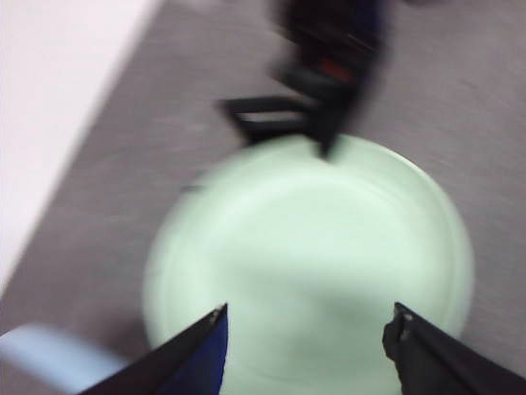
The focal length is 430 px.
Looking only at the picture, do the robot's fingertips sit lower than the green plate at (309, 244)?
yes
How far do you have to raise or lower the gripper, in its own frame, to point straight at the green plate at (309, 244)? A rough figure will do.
5cm down
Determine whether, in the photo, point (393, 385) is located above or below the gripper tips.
below
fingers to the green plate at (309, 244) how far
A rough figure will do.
20cm
